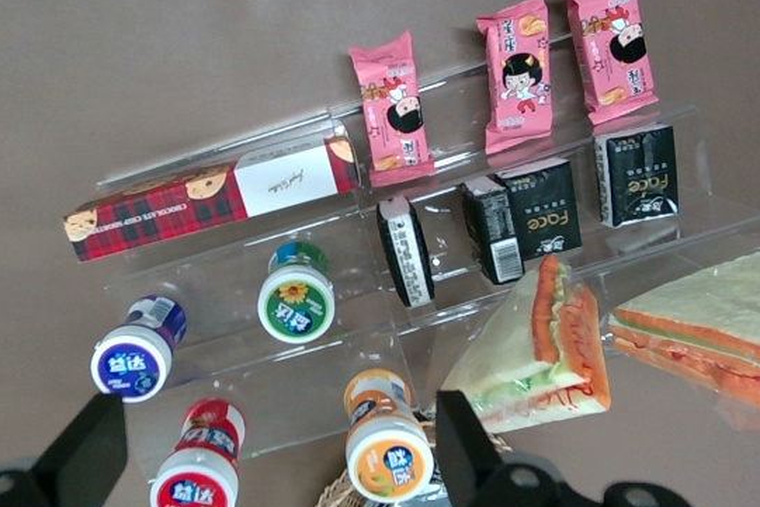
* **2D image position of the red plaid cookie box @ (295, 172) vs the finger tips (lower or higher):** higher
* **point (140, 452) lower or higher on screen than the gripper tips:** lower
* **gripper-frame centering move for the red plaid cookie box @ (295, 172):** left: 0.010 m, up: 0.049 m
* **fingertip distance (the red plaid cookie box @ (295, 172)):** 0.279 m
